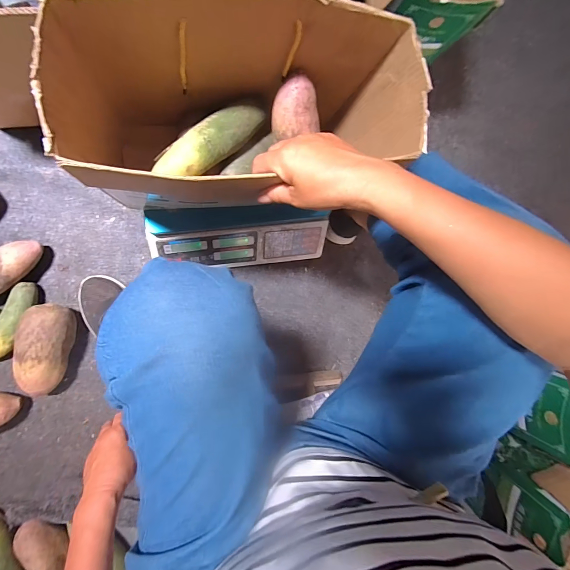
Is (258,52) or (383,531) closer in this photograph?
(383,531)

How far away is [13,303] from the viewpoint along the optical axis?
1.836 feet

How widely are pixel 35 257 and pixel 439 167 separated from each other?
2.179 feet

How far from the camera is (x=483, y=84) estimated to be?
779 mm

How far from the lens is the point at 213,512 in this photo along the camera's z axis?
0.896 ft

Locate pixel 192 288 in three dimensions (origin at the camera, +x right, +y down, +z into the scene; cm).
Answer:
(-6.3, 0.2, 22.2)

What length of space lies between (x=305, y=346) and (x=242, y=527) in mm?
428

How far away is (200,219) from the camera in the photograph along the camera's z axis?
22.55 inches

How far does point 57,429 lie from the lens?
0.632 meters

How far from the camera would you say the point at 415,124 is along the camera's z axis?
359 millimetres

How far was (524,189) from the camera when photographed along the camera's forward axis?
0.829 m

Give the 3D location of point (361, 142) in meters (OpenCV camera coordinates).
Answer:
(0.107, -0.202, 0.469)

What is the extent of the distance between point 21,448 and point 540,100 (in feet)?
4.413

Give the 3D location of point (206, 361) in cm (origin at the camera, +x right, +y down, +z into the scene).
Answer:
(-4.9, 4.7, 20.6)

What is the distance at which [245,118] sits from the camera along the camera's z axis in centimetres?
44.8

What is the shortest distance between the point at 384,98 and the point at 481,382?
1.098ft

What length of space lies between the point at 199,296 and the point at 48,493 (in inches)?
26.40

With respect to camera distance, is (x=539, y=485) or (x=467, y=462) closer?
(x=467, y=462)

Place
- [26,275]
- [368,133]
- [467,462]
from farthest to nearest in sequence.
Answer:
[26,275] > [368,133] > [467,462]

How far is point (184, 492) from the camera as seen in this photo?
0.837 feet

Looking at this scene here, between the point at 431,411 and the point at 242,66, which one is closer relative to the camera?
the point at 431,411

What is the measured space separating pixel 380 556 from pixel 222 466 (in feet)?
0.377

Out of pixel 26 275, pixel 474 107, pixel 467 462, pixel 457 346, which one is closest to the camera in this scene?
pixel 457 346
